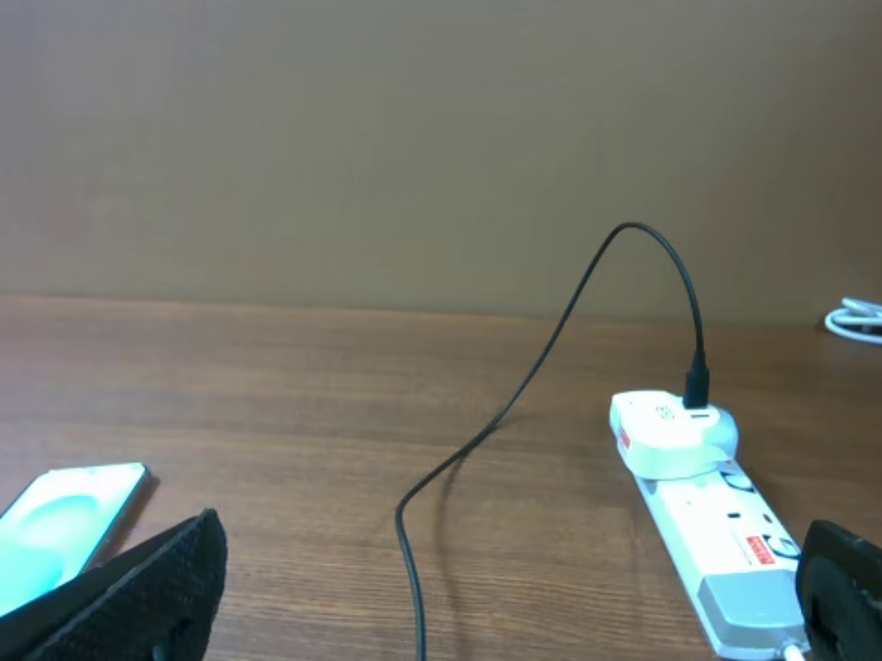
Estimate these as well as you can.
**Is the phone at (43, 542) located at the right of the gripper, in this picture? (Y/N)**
N

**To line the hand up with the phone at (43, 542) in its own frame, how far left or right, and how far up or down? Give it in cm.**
26.2 left, 17.3 down

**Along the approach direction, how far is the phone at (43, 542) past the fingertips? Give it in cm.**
17.5

